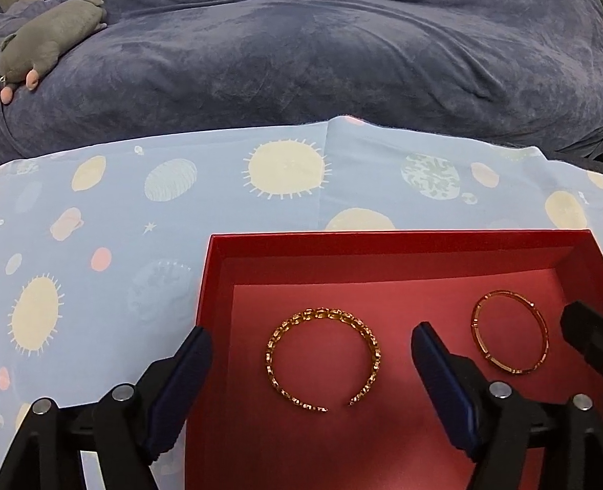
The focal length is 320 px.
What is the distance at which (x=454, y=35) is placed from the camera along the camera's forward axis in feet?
1.855

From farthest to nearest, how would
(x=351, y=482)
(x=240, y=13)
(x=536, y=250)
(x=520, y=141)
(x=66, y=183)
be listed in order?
(x=520, y=141) > (x=240, y=13) > (x=66, y=183) > (x=536, y=250) > (x=351, y=482)

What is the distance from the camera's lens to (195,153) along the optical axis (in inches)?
10.00

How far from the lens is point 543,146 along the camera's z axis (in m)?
0.679

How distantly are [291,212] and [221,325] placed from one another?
0.096m

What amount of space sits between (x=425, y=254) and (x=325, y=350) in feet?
0.244

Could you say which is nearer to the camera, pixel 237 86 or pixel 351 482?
pixel 351 482

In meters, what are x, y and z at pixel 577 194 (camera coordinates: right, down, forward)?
(0.279, -0.051, 0.224)

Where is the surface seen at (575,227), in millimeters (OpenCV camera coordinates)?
(239, -15, 197)

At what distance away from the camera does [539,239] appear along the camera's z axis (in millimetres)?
152

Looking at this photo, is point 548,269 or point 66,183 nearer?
point 548,269

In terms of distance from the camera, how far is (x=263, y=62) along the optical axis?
0.563m

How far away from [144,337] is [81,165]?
211 millimetres

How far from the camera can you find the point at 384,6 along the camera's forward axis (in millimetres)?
624

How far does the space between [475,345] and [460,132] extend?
667 mm

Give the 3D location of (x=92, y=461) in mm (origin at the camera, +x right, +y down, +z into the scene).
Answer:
(-122, 125, 119)

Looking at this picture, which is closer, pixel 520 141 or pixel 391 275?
pixel 391 275

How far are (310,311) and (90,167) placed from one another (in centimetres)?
25.6

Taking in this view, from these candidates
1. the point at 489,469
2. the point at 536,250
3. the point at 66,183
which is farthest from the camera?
the point at 66,183

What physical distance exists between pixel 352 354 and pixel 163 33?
2.691 feet

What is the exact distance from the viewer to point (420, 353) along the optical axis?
0.105 metres

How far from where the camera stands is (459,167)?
240 millimetres

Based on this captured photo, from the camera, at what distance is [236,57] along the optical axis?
0.556 meters
